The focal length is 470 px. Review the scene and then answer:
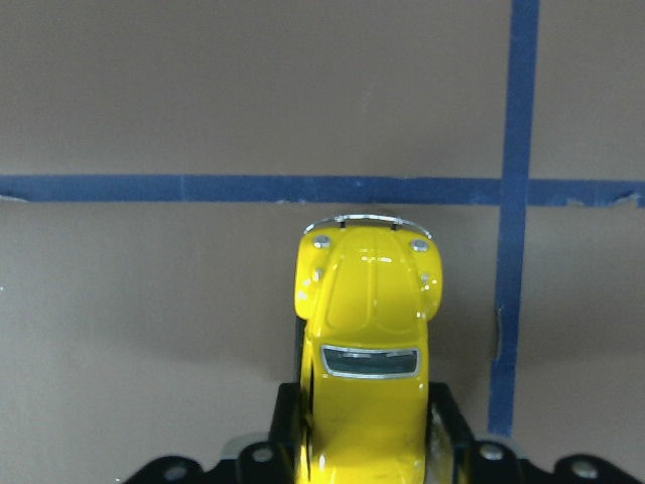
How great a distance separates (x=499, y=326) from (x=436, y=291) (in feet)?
0.164

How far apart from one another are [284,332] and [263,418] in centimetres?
3.6

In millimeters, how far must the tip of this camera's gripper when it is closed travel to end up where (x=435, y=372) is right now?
38

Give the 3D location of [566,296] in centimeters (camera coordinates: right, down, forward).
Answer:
(9.2, 2.1, 17.9)

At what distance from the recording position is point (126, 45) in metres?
0.164

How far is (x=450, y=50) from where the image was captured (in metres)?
0.166

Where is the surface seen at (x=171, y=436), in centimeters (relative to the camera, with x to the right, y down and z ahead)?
(-6.1, 7.7, 18.4)

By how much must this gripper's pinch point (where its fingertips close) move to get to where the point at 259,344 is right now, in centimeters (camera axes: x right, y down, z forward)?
(-3.8, -1.9, 1.9)

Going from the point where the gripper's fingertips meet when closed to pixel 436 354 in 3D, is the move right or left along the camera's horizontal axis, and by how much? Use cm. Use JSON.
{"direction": "right", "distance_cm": 3.1}

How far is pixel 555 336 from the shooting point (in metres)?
0.181

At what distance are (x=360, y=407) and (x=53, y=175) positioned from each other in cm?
13.6

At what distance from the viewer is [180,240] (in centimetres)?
17.4

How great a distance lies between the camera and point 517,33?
16.6 centimetres

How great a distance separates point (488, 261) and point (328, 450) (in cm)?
9.0

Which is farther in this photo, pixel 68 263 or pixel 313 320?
pixel 68 263

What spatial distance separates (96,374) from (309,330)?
95 millimetres

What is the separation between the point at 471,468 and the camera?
106mm

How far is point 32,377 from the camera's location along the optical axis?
0.180 m

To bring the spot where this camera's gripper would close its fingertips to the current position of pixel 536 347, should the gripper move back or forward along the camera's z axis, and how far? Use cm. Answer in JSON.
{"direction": "forward", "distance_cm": 2.1}

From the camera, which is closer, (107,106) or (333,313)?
(333,313)

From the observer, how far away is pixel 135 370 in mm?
180

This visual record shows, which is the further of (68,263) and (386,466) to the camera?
(68,263)

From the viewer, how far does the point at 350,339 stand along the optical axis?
138 millimetres

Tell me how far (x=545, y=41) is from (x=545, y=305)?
9.7 centimetres

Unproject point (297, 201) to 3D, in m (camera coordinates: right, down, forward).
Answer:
(-0.011, -0.015, 0.173)
